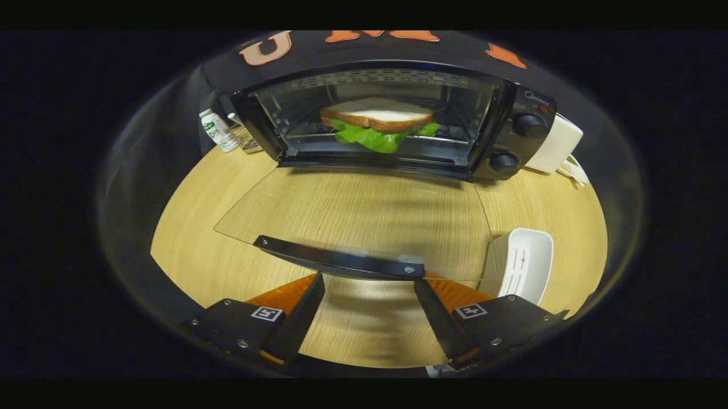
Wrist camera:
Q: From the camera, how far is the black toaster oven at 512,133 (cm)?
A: 12.7 cm
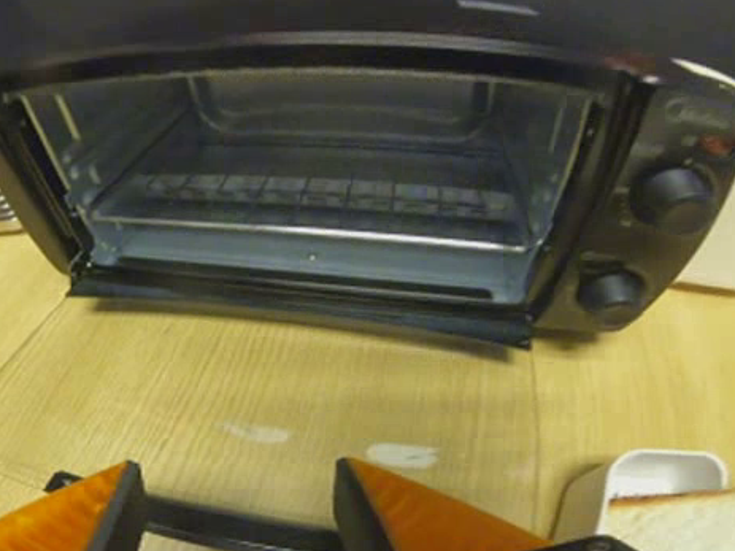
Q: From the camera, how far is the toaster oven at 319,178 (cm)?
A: 39.1 cm
